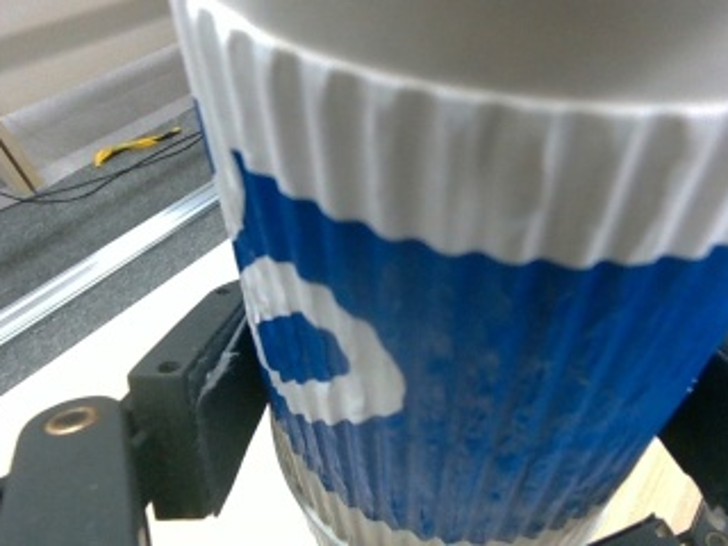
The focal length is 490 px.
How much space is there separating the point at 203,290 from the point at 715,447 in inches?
19.22

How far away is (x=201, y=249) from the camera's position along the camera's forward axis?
137.3cm

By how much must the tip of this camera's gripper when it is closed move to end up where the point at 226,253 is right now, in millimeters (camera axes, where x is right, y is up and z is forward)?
(-165, 27, 428)

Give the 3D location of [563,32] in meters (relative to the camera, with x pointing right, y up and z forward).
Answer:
(0.014, 0.017, 0.034)

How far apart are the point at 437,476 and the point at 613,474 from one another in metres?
0.03

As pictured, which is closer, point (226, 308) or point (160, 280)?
point (226, 308)

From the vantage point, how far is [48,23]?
1.33 meters

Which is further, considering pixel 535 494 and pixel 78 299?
pixel 78 299

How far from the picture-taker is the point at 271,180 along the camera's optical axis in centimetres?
4.8

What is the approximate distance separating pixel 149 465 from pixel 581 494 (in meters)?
0.06

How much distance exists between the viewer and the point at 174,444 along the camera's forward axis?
70 millimetres

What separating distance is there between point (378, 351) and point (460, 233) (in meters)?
0.02

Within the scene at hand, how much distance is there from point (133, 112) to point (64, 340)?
914mm

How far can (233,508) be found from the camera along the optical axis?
1.256ft

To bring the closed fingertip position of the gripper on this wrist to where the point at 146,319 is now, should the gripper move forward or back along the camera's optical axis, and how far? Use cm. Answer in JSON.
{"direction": "forward", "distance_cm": 37.5}

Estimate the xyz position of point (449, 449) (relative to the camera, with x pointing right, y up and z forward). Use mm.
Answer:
(11, -22, 60)

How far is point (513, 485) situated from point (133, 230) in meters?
1.50

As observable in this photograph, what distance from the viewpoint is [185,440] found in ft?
0.23

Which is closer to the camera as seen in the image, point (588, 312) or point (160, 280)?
point (588, 312)

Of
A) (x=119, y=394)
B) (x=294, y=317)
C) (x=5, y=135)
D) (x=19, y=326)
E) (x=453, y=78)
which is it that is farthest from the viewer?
(x=5, y=135)

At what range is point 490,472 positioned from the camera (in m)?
0.06

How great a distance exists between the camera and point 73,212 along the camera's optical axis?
143.6cm

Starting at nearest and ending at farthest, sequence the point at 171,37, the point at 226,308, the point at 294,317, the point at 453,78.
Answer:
the point at 453,78, the point at 294,317, the point at 226,308, the point at 171,37

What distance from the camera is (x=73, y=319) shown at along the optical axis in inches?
47.88

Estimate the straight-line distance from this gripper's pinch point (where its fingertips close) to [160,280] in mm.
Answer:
1301

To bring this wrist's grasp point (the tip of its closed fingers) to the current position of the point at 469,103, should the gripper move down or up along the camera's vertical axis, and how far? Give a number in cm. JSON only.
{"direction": "up", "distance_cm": 1.9}

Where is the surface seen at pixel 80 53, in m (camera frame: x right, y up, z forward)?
(-0.791, 0.616, 1.422)
